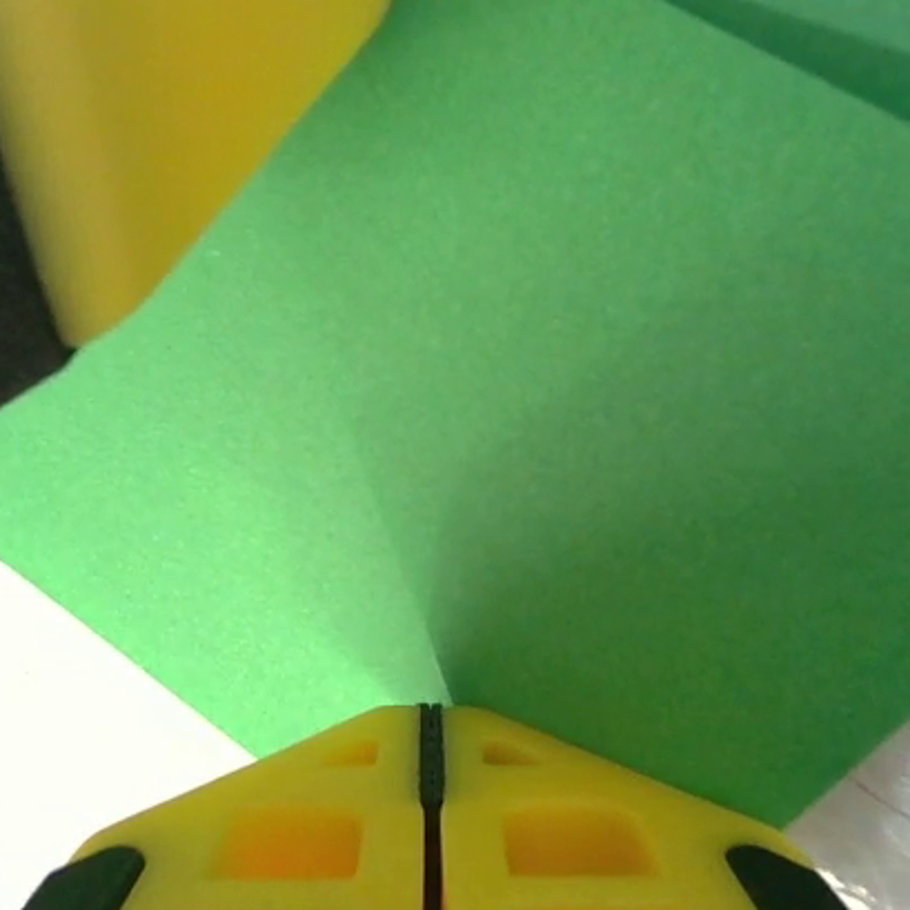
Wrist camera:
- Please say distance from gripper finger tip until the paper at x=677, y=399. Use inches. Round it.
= 2
